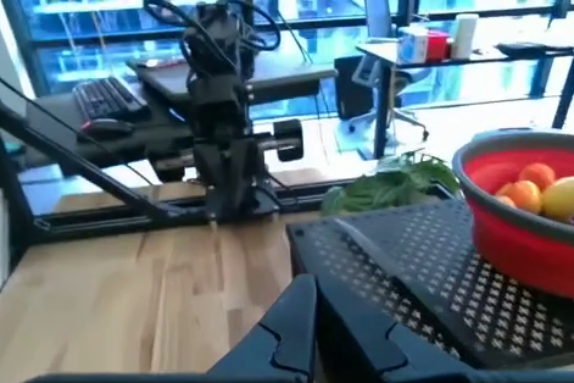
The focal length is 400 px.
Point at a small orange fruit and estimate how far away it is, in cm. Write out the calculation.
Location: (524, 194)
Endpoints: (513, 184), (541, 207)
Span in the image = √((541 - 513)² + (207 - 184)²) = 36 px
Physical span ≈ 2.9 cm
Distance = focal length × physical span / span in the image = 400 × 2.9 / 36 = 32.2 cm
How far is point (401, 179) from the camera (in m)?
0.537
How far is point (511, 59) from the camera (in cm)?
226.0
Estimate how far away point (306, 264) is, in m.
0.359
